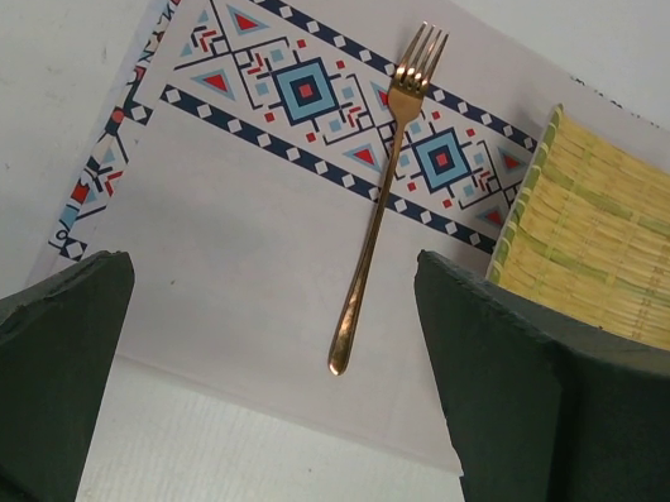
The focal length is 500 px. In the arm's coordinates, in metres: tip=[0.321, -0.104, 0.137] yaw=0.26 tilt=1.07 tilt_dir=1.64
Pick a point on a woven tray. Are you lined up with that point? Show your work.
Woven tray: at (584, 248)
Spot straight below the gripper: (197, 271)
Error right in the picture ≈ 0.247 m
Error up in the picture ≈ 0.018 m
Picture right, in the arm's axes = (cos(yaw), sin(yaw)) = (cos(0.26), sin(0.26)) = (0.966, 0.257)
Picture up, in the arm's axes = (-sin(yaw), cos(yaw)) = (-0.257, 0.966)
Move = error right × picture right + error up × picture up = 0.247 × (0.966, 0.257) + 0.018 × (-0.257, 0.966) = (0.234, 0.081) m
Target = tip + move = (0.321, -0.104) + (0.234, 0.081) = (0.555, -0.023) m
Length of the move = √(0.234² + 0.081²) = 0.248 m
Lined up (within 0.02 m)? 0.248 ≥ 0.02, so no
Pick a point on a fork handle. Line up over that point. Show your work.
Fork handle: at (345, 331)
Spot straight below the gripper: (197, 271)
Error right in the picture ≈ 0.085 m
Error up in the picture ≈ -0.032 m
Picture right, in the arm's axes = (cos(yaw), sin(yaw)) = (cos(0.26), sin(0.26)) = (0.966, 0.257)
Picture up, in the arm's axes = (-sin(yaw), cos(yaw)) = (-0.257, 0.966)
Move = error right × picture right + error up × picture up = 0.085 × (0.966, 0.257) + (-0.032) × (-0.257, 0.966) = (0.090, -0.009) m
Target = tip + move = (0.321, -0.104) + (0.090, -0.009) = (0.411, -0.113) m
Length of the move = √(0.090² + (-0.009)²) = 0.090 m
Lined up to begin with (within 0.02 m)? 0.090 ≥ 0.02, so no
